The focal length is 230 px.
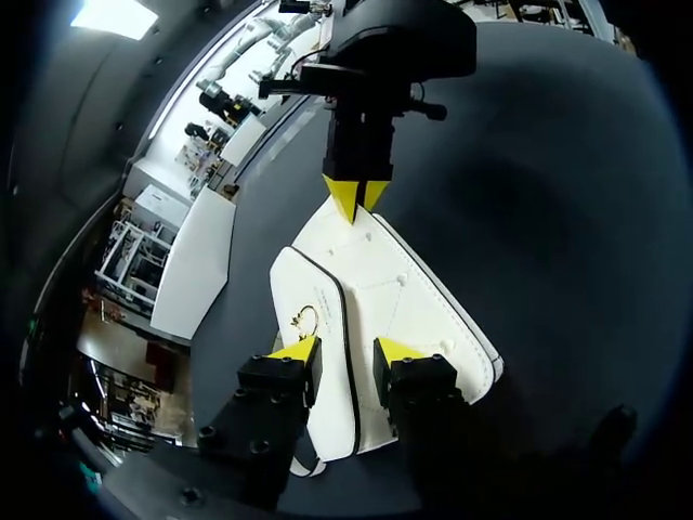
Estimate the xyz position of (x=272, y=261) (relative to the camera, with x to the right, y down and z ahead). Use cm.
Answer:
(-12.4, 0.5, 37.4)

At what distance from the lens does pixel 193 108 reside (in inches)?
136.24

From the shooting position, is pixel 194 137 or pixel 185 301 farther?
pixel 194 137

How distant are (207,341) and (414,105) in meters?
0.587

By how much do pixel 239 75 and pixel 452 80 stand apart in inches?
206.54

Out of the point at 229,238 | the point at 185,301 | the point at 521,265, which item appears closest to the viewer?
the point at 521,265

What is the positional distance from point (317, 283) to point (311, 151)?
1.346ft

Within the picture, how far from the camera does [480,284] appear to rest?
15.0cm

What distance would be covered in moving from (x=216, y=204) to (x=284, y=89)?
0.671 metres

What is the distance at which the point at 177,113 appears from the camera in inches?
131.85

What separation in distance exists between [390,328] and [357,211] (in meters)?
0.098

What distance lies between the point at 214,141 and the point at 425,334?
5641mm

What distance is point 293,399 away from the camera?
7.0 centimetres

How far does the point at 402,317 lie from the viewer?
0.126 meters

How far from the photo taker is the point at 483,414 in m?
0.106

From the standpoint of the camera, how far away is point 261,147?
1.045 m

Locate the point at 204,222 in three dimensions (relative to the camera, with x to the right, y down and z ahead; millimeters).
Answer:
(-396, -101, 548)

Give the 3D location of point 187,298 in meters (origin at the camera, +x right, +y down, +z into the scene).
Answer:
(-0.396, 0.100, 0.470)

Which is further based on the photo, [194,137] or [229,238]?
[194,137]

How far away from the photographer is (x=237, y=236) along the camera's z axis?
57.6 centimetres

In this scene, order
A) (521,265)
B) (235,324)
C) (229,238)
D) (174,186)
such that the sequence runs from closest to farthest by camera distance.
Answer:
(521,265) < (235,324) < (229,238) < (174,186)

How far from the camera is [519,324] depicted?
0.389ft

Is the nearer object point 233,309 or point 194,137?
point 233,309
